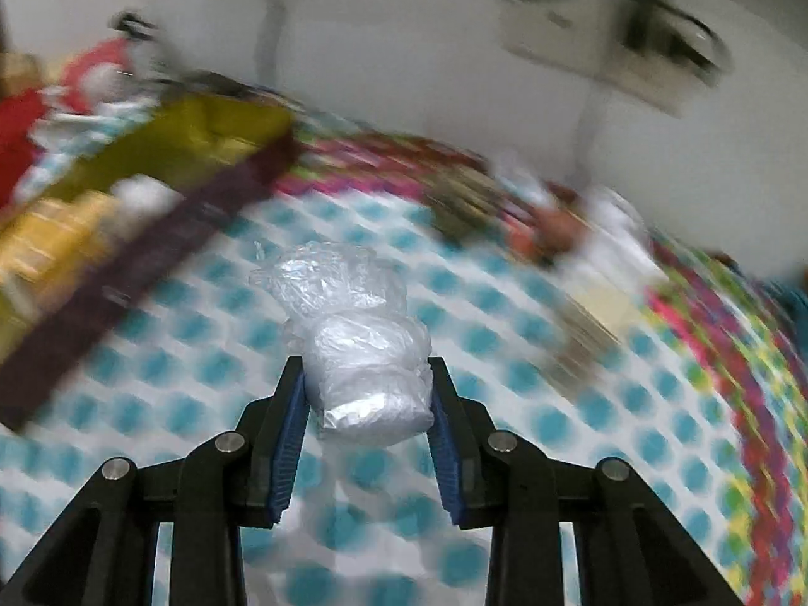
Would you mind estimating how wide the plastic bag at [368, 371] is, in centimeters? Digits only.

3.3

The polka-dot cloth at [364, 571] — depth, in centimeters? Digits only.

12.9

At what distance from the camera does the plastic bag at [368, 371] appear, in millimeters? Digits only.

96

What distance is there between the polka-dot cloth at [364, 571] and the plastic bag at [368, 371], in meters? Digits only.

0.108

